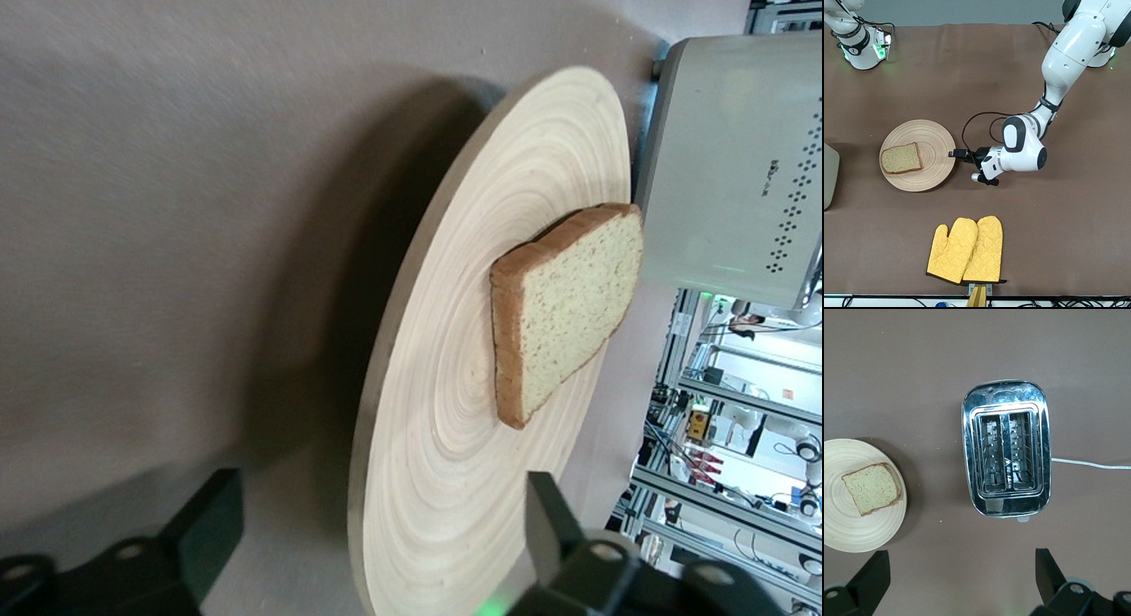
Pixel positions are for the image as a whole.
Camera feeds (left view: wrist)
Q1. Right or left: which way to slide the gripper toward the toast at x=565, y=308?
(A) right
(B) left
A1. A

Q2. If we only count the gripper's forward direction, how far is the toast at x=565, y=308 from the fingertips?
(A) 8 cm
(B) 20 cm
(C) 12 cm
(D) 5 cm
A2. C

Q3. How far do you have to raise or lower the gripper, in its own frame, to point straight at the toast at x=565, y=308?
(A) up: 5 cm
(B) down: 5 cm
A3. A

